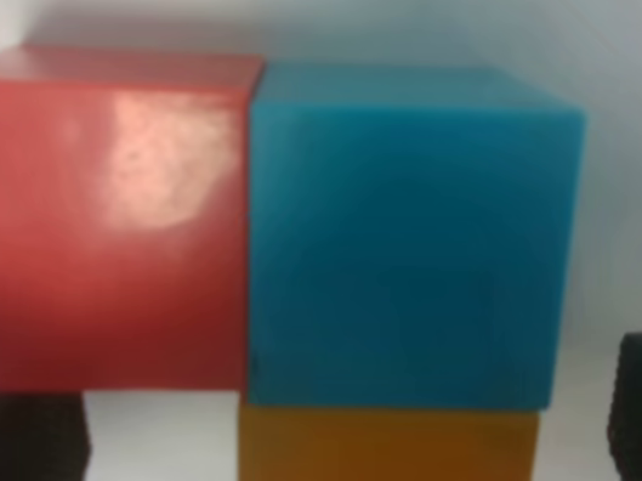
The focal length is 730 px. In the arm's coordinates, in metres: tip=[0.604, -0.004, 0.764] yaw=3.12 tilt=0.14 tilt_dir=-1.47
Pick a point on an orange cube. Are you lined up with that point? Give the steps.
Orange cube: at (386, 446)
Spot straight below the gripper: (338, 382)
Offset right in the picture ~ 0.007 m
Offset up in the picture ~ -0.002 m
Picture right, in the arm's axes = (cos(yaw), sin(yaw)) = (cos(3.12), sin(3.12)) = (-1.000, 0.022)
Picture up, in the arm's axes = (-sin(yaw), cos(yaw)) = (-0.022, -1.000)
Move = offset right * picture right + offset up * picture up = 0.007 * (-1.000, 0.022) + (-0.002) * (-0.022, -1.000) = (-0.007, 0.002) m
New position = tip + move = (0.604, -0.004) + (-0.007, 0.002) = (0.597, -0.002) m
Distance to move = sqrt((-0.007)**2 + 0.002**2) = 0.007 m
Lined up (within 0.02 m)? 0.007 < 0.02, so yes
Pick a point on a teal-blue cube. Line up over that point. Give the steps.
Teal-blue cube: at (404, 239)
Spot straight below the gripper: (338, 382)
Offset right in the picture ~ 0.008 m
Offset up in the picture ~ 0.030 m
Picture right, in the arm's axes = (cos(yaw), sin(yaw)) = (cos(3.12), sin(3.12)) = (-1.000, 0.022)
Picture up, in the arm's axes = (-sin(yaw), cos(yaw)) = (-0.022, -1.000)
Move = offset right * picture right + offset up * picture up = 0.008 * (-1.000, 0.022) + 0.030 * (-0.022, -1.000) = (-0.009, -0.030) m
New position = tip + move = (0.604, -0.004) + (-0.009, -0.030) = (0.595, -0.034) m
Distance to move = sqrt((-0.009)**2 + (-0.030)**2) = 0.031 m
Already lined up (within 0.02 m)? 0.031 >= 0.02, so no
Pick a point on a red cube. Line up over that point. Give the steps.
Red cube: at (89, 219)
Spot straight below the gripper: (338, 382)
Offset right in the picture ~ -0.033 m
Offset up in the picture ~ 0.033 m
Picture right, in the arm's axes = (cos(yaw), sin(yaw)) = (cos(3.12), sin(3.12)) = (-1.000, 0.022)
Picture up, in the arm's axes = (-sin(yaw), cos(yaw)) = (-0.022, -1.000)
Move = offset right * picture right + offset up * picture up = -0.033 * (-1.000, 0.022) + 0.033 * (-0.022, -1.000) = (0.032, -0.034) m
New position = tip + move = (0.604, -0.004) + (0.032, -0.034) = (0.636, -0.038) m
Distance to move = sqrt(0.032**2 + (-0.034)**2) = 0.047 m
Already lined up (within 0.02 m)? 0.047 >= 0.02, so no
